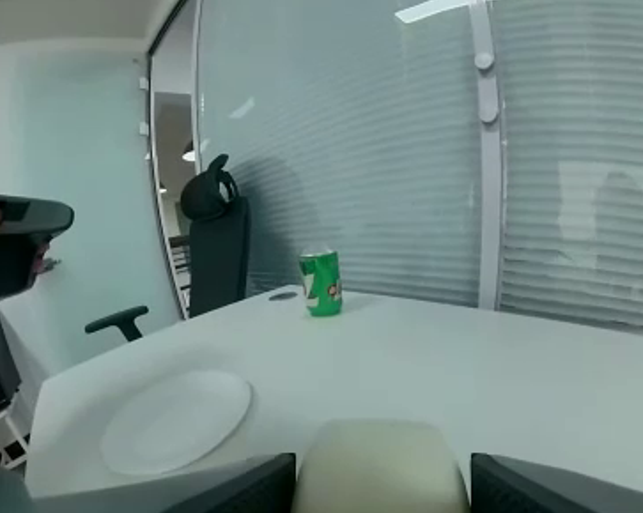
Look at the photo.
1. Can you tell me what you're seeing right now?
I see a white table in a glass-walled room with a few items on it, office chairs nearby, and a pale rounded object between my gripper's jaws.
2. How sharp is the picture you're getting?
Somewhat soft, with little fine detail
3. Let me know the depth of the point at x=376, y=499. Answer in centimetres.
5.2
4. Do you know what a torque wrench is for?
It tightens a nut or bolt to a specific torque.
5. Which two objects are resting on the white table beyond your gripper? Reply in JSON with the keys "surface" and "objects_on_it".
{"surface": "white table", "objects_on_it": ["white plate", "green can"]}
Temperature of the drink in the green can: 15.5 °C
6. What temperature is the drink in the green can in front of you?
15.5 °C
